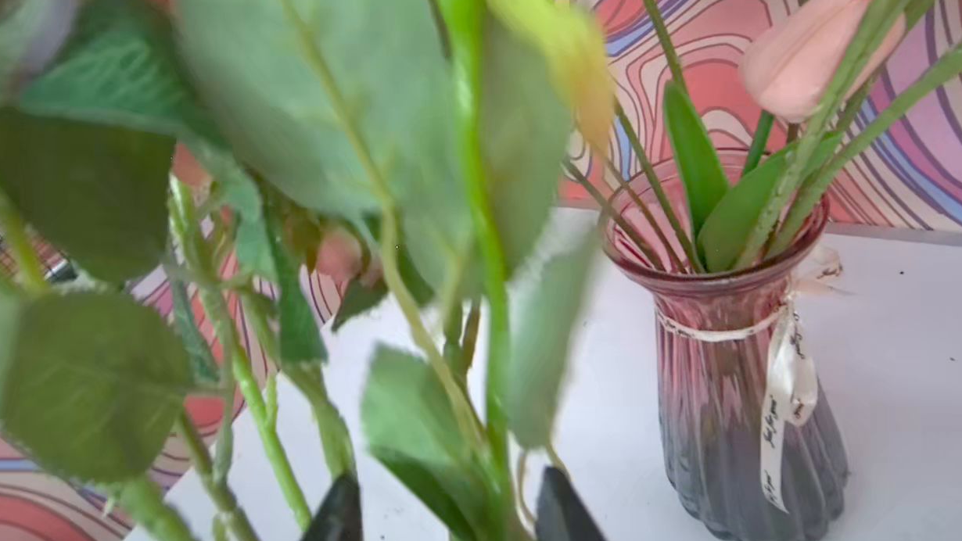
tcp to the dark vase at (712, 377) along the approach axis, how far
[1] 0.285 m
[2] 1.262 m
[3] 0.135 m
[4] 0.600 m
[3] 0.135 m
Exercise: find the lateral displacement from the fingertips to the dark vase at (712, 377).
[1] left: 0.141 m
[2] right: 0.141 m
[2] right: 0.141 m
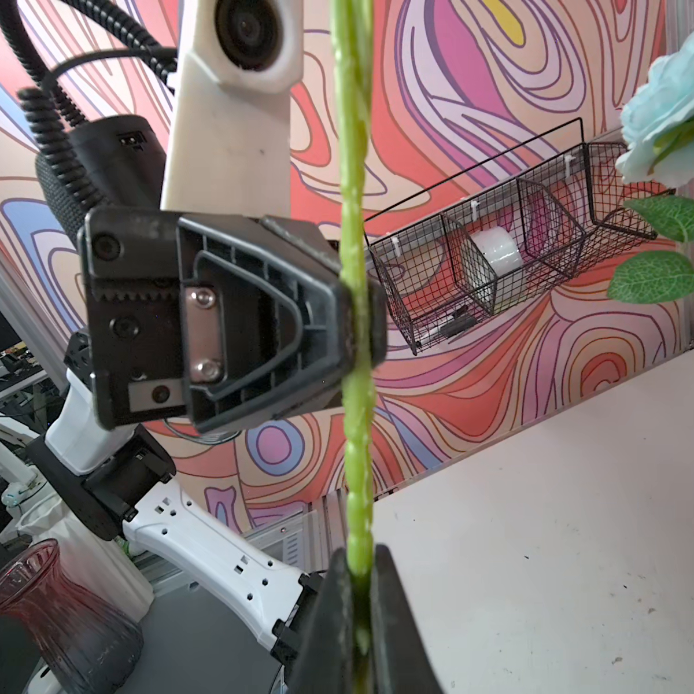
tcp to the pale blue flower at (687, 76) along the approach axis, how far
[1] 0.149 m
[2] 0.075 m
[1] 0.149 m
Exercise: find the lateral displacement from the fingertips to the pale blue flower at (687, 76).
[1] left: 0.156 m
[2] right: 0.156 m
[2] right: 0.156 m
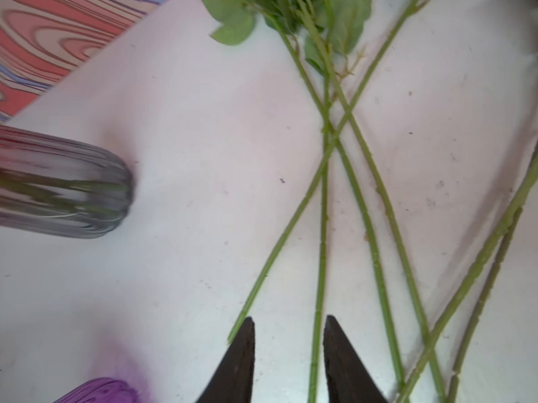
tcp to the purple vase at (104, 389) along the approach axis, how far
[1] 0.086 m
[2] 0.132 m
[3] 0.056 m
[3] 0.056 m
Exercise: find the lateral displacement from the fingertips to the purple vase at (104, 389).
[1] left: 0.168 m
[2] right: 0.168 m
[1] left: 0.168 m
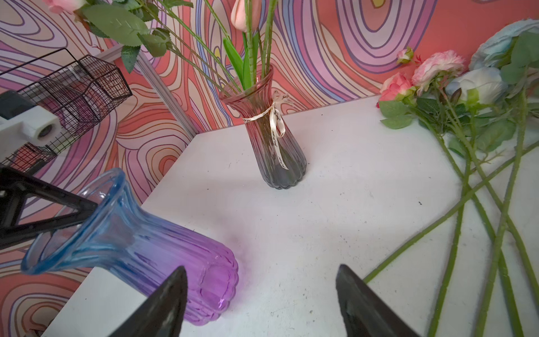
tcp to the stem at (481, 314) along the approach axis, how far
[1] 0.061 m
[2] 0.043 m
[2] 0.043 m
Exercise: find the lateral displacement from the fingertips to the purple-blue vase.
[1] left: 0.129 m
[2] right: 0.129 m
[1] left: 0.129 m
